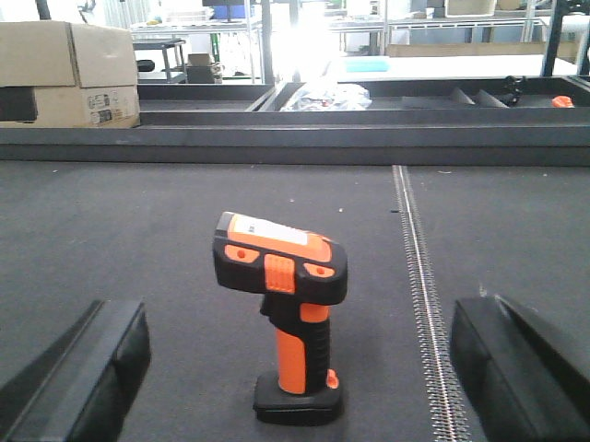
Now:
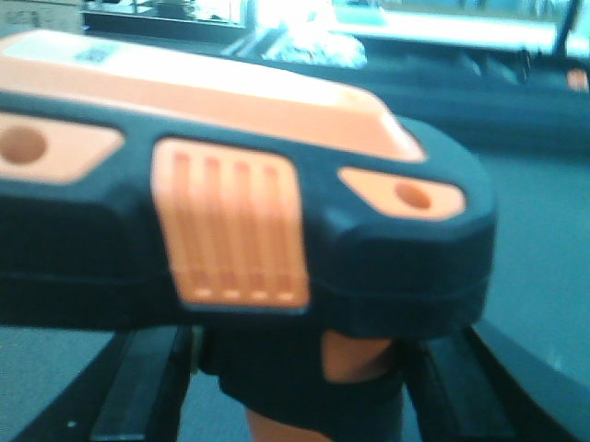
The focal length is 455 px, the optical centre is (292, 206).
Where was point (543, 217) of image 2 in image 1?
[515, 206]
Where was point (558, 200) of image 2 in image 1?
[530, 193]
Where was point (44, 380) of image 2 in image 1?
[177, 320]
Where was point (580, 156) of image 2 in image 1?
[555, 157]
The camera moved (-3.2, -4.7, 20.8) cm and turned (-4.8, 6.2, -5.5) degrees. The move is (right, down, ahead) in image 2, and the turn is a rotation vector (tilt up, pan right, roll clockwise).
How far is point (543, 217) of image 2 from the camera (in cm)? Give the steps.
In image 1: (515, 206)
Lens distortion: small
Corrected for the turn = (515, 206) rotated by (4.8, -6.2, 5.5) degrees = (458, 187)
Parallax in x = 458 - 543 = -85 px
Pixels from centre = 458 - 292 = 166 px
Depth = (focal length × move right - pixels from centre × move ahead) / parallax = (455 × (-3.2) - 166 × 20.8) / (-85) = (-1456 - 3452.8) / (-85) = -4908.8 / (-85) = 57.8 cm
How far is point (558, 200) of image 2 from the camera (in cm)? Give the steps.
In image 1: (530, 193)
Lens distortion: small
Corrected for the turn = (530, 193) rotated by (4.8, -6.2, 5.5) degrees = (473, 176)
Parallax in x = 473 - 558 = -85 px
Pixels from centre = 473 - 292 = 181 px
Depth = (focal length × move right - pixels from centre × move ahead) / parallax = (455 × (-3.2) - 181 × 20.8) / (-85) = (-1456 - 3764.8) / (-85) = -5220.8 / (-85) = 61.4 cm
